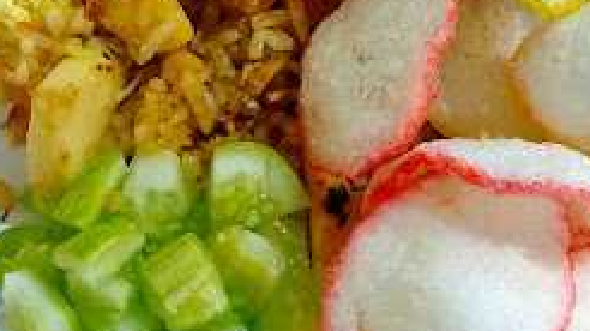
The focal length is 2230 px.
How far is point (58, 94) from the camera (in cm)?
44.3
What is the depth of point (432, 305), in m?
0.413
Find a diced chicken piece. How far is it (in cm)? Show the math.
Location: (70, 116)
Endpoints: (39, 190), (99, 46)
Size in the image = √((99 - 39)² + (190 - 46)²) = 156 px
Real size ≈ 3.1 cm
Depth = focal length · real size / size in the image = 2230 · 3.1 / 156 = 44.3 cm
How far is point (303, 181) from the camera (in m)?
0.456
